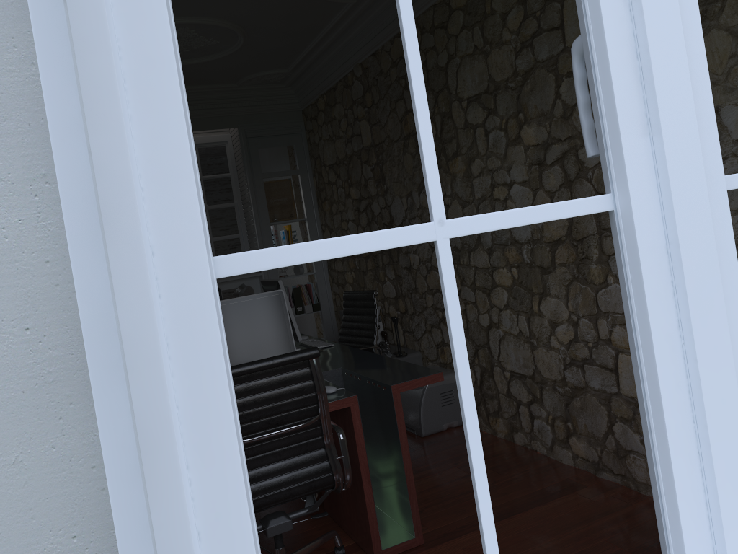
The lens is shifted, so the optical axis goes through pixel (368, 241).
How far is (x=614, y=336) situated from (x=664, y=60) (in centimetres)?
240

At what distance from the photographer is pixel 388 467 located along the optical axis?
3012mm

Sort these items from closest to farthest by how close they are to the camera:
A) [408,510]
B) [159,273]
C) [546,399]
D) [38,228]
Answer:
[159,273] < [38,228] < [408,510] < [546,399]

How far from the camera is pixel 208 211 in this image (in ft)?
21.4

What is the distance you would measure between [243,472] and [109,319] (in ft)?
0.66

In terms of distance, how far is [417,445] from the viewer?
4175mm

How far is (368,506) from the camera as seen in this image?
109 inches

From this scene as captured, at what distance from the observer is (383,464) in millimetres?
3055

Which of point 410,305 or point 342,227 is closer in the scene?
point 410,305

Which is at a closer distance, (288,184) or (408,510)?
(408,510)

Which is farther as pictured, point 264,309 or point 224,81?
point 224,81

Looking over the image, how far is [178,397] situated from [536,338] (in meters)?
3.20

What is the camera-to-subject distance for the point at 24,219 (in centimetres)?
67

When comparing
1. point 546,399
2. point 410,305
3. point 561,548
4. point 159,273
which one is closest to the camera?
point 159,273

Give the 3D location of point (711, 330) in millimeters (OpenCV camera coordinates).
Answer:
(465, 121, 866)

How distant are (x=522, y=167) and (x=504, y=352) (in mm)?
1156

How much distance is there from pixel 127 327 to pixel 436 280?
403 centimetres

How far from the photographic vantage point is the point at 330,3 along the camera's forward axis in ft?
14.2

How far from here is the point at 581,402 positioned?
3.31 m

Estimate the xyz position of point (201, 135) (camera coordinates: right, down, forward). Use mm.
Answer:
(-1717, -1078, 6537)

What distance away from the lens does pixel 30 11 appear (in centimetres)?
56

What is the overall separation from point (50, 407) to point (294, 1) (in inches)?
155

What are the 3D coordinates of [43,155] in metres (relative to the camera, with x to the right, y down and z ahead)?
(-0.35, -0.09, 0.68)
